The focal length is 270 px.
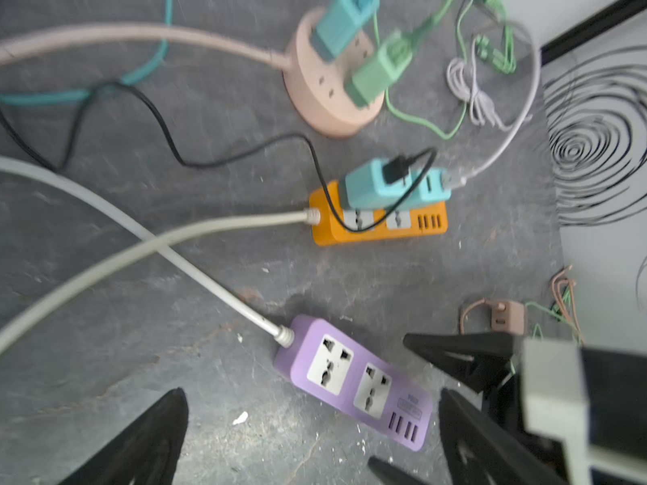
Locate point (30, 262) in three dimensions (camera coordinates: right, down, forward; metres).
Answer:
(-0.166, 0.010, 0.146)

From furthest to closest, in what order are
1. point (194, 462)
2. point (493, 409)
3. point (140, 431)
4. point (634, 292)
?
point (634, 292), point (493, 409), point (194, 462), point (140, 431)

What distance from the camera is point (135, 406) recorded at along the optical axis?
165 millimetres

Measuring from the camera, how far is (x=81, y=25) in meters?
0.17

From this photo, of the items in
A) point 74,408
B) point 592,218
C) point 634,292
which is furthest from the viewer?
point 592,218

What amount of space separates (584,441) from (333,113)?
0.793 feet

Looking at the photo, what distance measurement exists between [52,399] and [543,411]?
24.7 cm

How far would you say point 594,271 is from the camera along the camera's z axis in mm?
556

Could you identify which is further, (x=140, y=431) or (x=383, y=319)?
(x=383, y=319)

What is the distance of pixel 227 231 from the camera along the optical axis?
207 millimetres

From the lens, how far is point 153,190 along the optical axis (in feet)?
0.60

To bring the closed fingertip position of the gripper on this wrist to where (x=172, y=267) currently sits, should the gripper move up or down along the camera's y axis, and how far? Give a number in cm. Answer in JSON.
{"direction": "up", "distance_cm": 3.6}

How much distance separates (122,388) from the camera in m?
0.16

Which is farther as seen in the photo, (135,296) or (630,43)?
(630,43)

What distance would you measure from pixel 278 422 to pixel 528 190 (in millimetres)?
533

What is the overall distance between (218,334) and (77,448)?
93 mm

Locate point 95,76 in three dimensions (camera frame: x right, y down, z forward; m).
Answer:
(-0.149, -0.101, 0.172)

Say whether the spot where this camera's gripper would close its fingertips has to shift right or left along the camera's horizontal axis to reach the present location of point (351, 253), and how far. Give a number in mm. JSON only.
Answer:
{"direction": "right", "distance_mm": 32}

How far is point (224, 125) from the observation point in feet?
0.70

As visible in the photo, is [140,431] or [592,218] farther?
[592,218]

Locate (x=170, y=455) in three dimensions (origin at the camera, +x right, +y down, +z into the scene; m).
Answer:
(-0.047, 0.061, 0.081)

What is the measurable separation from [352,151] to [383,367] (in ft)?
0.65

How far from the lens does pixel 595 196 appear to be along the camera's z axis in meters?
0.56

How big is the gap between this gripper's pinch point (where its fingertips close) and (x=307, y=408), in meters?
0.16

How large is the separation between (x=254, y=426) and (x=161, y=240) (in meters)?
0.14

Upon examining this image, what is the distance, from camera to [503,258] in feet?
1.40

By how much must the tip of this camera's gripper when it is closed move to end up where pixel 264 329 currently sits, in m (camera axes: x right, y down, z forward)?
(-0.042, 0.012, 0.117)
